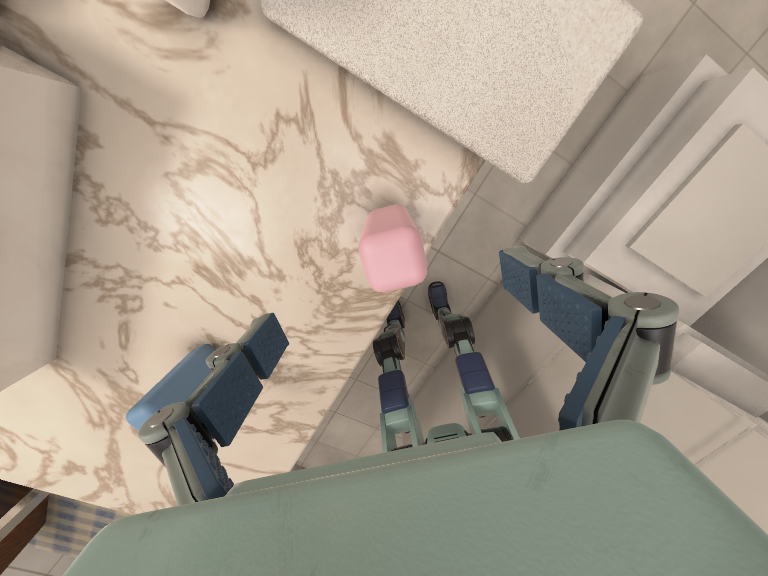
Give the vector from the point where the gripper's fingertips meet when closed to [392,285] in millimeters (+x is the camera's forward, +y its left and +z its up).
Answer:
(115, -7, 10)

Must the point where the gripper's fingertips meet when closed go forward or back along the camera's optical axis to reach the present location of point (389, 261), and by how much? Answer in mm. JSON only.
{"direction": "forward", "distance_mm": 103}

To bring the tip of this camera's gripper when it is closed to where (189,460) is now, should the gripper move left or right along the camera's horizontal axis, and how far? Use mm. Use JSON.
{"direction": "left", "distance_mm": 58}

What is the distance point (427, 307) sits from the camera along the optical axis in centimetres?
147.3

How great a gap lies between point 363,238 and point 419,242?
0.182 ft

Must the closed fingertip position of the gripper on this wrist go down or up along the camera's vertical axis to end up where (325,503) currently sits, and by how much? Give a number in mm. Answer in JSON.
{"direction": "down", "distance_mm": 24}

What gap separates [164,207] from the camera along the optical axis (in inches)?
17.56

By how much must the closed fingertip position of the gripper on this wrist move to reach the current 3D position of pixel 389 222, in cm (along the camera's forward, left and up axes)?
(13.1, -0.4, 7.8)

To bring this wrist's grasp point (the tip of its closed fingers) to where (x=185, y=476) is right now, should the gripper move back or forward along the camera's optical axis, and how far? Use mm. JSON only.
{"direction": "back", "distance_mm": 94}

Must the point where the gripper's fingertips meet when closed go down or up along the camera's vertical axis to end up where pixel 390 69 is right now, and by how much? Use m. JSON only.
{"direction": "up", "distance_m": 0.284}

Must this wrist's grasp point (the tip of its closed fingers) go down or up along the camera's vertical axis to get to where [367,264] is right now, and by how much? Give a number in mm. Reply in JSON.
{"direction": "up", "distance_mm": 31}

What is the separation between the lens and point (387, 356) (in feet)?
3.141

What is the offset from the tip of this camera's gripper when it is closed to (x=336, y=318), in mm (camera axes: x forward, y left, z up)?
(357, 92, -50)

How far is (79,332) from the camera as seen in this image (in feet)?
1.767

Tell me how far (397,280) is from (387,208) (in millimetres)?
165

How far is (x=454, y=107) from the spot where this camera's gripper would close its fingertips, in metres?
0.329

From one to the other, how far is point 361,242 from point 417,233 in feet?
0.183

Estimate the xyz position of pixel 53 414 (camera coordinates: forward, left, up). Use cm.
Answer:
(62.3, 74.0, -28.3)

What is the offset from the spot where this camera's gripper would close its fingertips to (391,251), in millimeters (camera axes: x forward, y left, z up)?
(99, -6, 43)

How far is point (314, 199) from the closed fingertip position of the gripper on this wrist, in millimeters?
328
